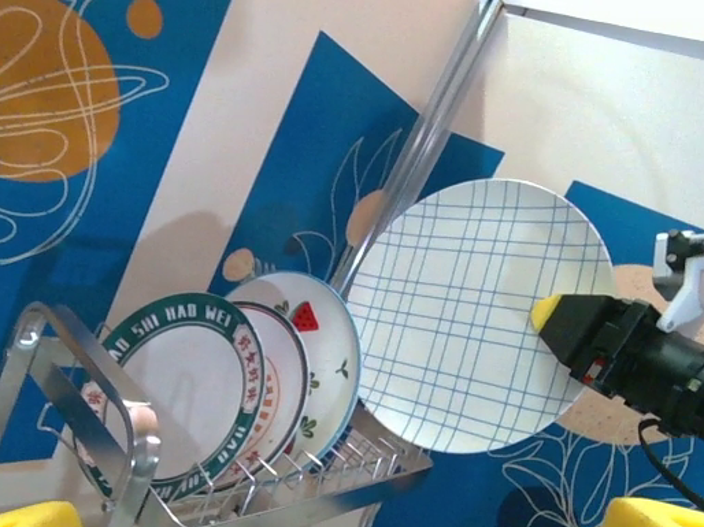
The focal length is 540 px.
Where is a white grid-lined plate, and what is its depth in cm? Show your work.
Location: (460, 377)
Opposite edges: (429, 448), (519, 182)
Size in pixels = √((519 − 429)² + (448 − 182)²) = 281 px
Real size ≈ 24.7 cm
Distance = focal length × real size ÷ size in pixels = 540 × 24.7 ÷ 281 = 47.5 cm
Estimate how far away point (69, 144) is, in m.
0.508
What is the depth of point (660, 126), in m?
0.678
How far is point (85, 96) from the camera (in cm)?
49.6
